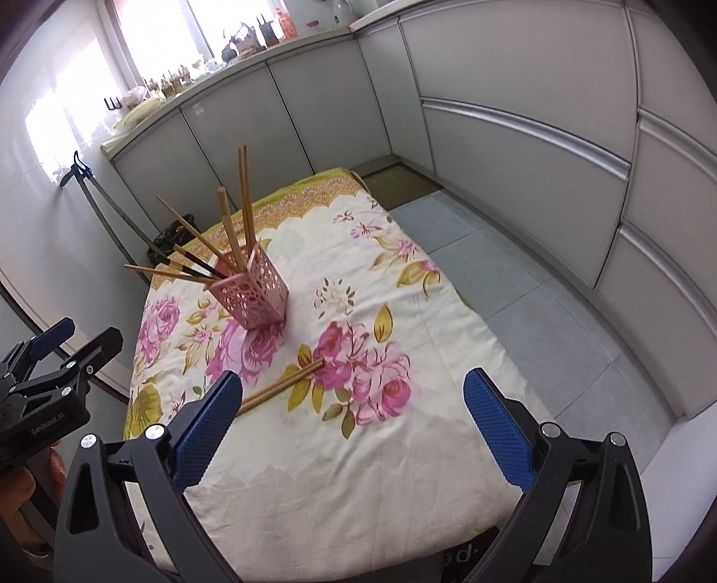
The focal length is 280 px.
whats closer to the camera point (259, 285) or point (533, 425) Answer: point (533, 425)
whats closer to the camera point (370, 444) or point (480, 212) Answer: point (370, 444)
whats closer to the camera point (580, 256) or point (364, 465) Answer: point (364, 465)
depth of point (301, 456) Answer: 9.7 inches
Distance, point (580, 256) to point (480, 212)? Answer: 18.4 inches
